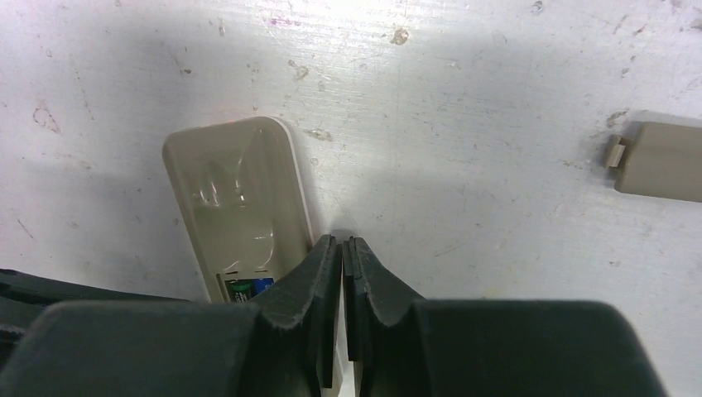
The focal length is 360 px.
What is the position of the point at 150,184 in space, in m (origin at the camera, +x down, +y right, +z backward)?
(-0.006, -0.088, -0.158)

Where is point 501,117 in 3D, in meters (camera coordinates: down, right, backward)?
(-0.028, 0.054, -0.125)

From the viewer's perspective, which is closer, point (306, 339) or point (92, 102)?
point (306, 339)

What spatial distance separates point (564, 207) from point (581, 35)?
2.32 inches

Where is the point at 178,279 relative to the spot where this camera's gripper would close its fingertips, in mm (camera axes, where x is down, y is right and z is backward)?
(21, -80, -25)

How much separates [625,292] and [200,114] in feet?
0.60

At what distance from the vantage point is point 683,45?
0.11m

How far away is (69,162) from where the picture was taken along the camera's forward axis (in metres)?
0.16

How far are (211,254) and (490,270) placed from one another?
11.2 centimetres

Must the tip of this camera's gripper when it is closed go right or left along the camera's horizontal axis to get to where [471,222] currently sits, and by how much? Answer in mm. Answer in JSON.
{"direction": "right", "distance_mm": 51}

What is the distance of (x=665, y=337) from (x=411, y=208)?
116mm

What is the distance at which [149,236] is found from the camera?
6.63 inches

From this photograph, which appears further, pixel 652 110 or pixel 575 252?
pixel 575 252

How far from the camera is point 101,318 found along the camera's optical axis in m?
0.03

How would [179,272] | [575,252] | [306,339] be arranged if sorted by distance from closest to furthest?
[306,339], [575,252], [179,272]

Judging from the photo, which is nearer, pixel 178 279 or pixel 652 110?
pixel 652 110

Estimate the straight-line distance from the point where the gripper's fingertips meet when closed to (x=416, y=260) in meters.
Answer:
0.03

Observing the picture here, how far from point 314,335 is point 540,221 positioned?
3.97 inches

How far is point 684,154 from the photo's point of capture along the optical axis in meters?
0.11

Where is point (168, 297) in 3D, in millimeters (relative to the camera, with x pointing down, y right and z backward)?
(50, -91, -180)

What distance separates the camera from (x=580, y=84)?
0.12 metres

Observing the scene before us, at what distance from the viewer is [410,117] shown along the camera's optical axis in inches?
5.14

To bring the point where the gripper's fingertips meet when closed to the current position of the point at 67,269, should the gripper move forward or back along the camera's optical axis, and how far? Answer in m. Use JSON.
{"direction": "forward", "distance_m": 0.035}

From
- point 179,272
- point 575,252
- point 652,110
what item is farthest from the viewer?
point 179,272

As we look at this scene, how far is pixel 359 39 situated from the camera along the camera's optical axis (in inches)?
4.88

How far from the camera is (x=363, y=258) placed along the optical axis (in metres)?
0.11

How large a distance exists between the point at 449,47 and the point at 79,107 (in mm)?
151
